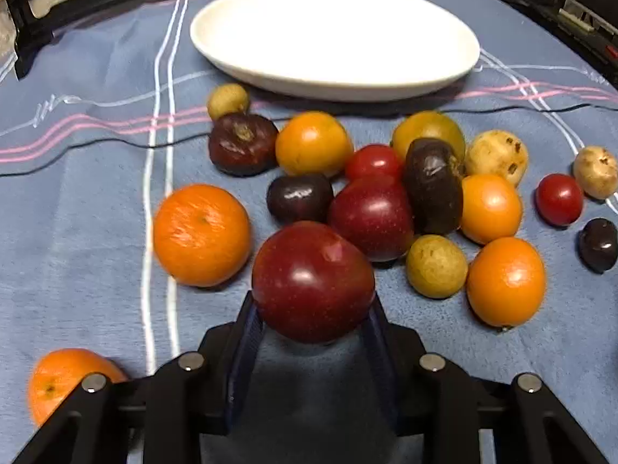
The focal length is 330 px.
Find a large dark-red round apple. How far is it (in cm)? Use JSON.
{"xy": [313, 282], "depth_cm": 9.5}
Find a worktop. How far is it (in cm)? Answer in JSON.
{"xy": [40, 217], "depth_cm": 16.0}
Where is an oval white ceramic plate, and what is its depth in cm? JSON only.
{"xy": [335, 38], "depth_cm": 27.8}
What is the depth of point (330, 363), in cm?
12.2
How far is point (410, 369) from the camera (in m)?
0.075
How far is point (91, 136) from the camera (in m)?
0.189
